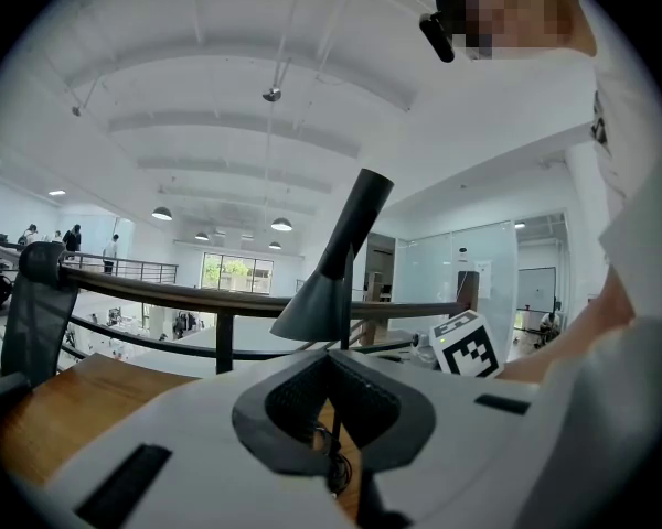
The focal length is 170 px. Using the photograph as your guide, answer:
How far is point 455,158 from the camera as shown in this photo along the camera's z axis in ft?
4.073

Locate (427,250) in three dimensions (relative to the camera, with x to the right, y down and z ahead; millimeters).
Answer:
(2335, -337, 3727)

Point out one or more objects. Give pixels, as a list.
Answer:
- loose black cable (332, 468)

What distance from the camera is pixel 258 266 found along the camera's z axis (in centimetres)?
666.1

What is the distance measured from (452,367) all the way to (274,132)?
3.803 metres

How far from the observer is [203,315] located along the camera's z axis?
6.968 m

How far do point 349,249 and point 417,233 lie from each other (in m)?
4.383

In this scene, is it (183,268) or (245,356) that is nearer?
(245,356)

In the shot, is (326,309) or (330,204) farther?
(330,204)

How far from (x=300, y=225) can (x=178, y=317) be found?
743.8 cm

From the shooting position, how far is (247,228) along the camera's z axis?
21.056 ft

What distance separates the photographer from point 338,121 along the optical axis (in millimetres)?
2462

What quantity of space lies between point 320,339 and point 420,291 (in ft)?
13.785

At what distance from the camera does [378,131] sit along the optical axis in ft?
8.309

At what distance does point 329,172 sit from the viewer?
156.39 inches

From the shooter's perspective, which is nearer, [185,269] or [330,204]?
[330,204]

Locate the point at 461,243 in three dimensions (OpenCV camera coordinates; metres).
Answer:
(2.689, -0.448, 2.934)

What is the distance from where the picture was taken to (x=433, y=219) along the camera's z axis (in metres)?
3.554
